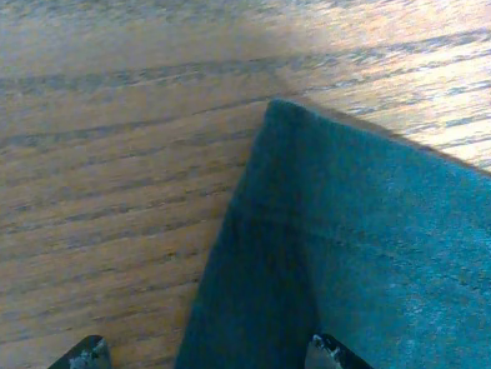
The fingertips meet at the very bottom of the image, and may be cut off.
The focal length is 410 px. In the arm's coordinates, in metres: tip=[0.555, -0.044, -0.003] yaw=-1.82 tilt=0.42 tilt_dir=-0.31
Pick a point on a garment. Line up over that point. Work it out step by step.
Garment: pixel (387, 250)
Where the gripper would land: (204, 351)
Offset right in the image ≈ 0.044 m
Offset up in the image ≈ 0.025 m
Image right, in the arm's axes = (cos(yaw), sin(yaw)) = (cos(-1.82), sin(-1.82)) = (-0.247, -0.969)
Image up, in the arm's axes = (-sin(yaw), cos(yaw)) = (0.969, -0.247)
Move = offset right · image right + offset up · image up = 0.044 · (-0.247, -0.969) + 0.025 · (0.969, -0.247) = (0.013, -0.049) m
New position = tip + move = (0.555, -0.044) + (0.013, -0.049) = (0.568, -0.093) m
Distance to move = √(0.013² + (-0.049)²) = 0.051 m
Lined up already (within 0.02 m)? 0.051 ≥ 0.02, so no
